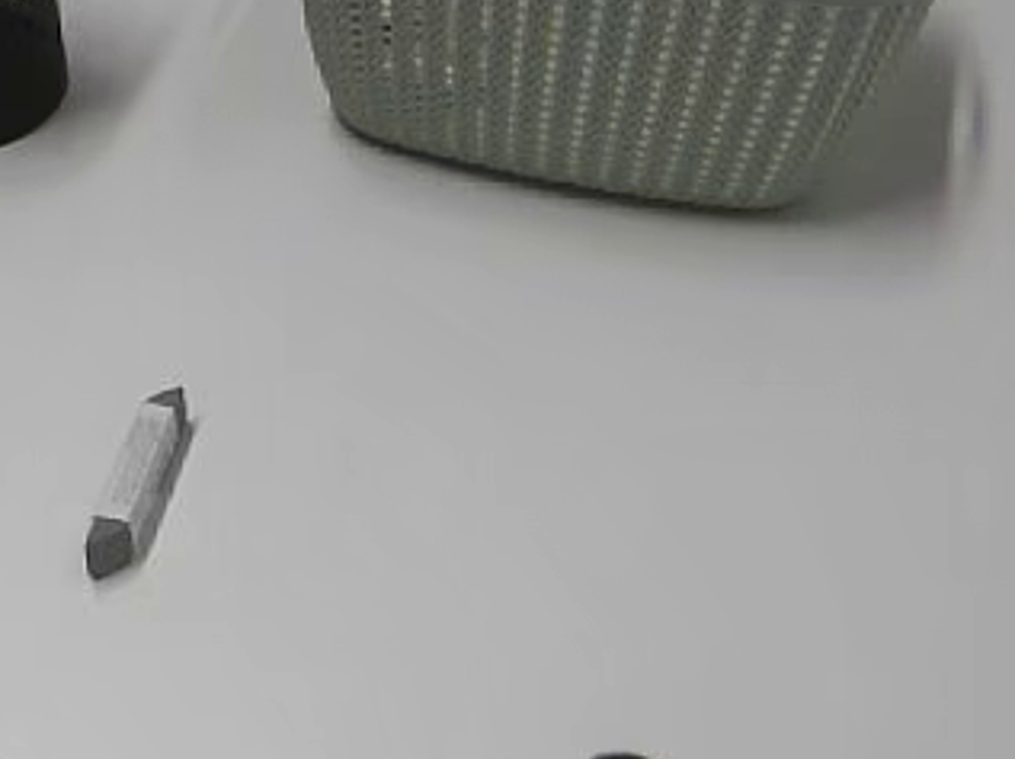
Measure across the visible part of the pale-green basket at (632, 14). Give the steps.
Physical size ≈ 18.1 cm
Edge pixels: (308, 32), (917, 32)
Size in pixels = 917 - 308 = 609 px
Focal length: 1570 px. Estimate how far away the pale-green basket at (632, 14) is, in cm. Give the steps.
Distance from the camera = focal length × physical size / size in pixels = 1570 × 18.1 / 609 = 46.7 cm
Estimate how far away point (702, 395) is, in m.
0.45
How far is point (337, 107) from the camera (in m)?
0.52
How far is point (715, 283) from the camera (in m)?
0.48
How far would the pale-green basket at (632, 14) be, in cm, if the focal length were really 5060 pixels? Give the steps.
Distance from the camera = focal length × physical size / size in pixels = 5060 × 18.1 / 609 = 150.4 cm
